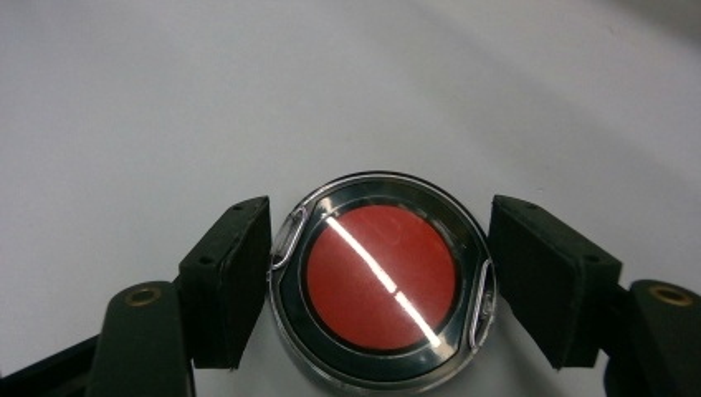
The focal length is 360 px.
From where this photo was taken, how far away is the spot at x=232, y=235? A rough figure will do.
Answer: 72mm
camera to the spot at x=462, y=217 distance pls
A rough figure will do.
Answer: 90mm
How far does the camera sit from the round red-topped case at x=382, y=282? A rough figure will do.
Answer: 83mm
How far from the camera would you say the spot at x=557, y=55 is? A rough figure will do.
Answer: 142mm
